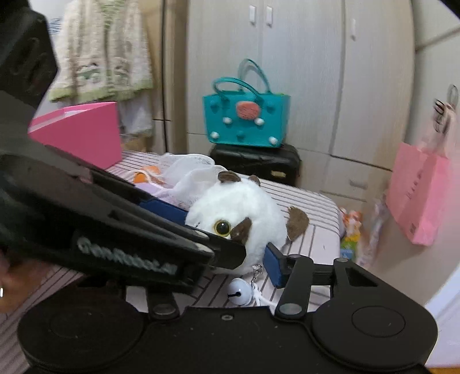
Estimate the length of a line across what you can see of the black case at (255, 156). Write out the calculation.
Real span ≈ 34.2 cm
Edges: (213, 146), (299, 167)
Apparent span = √((299 - 213)² + (167 - 146)²) = 89 px
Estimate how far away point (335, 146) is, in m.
0.851
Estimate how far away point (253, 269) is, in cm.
15.8
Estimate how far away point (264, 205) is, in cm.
14.4
